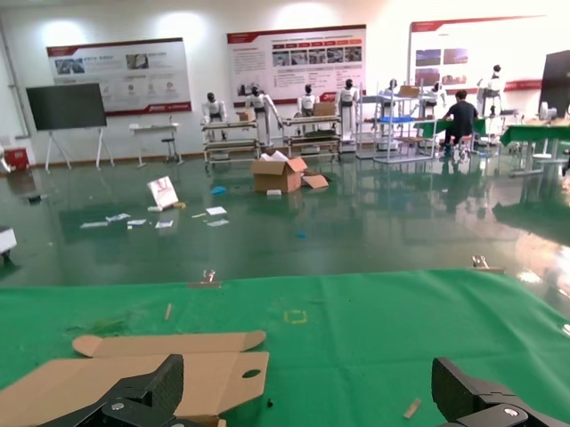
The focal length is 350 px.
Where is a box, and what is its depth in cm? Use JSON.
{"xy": [272, 175], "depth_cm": 433.2}
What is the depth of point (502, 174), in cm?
514.7
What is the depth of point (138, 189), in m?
4.996
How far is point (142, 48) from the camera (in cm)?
591.7
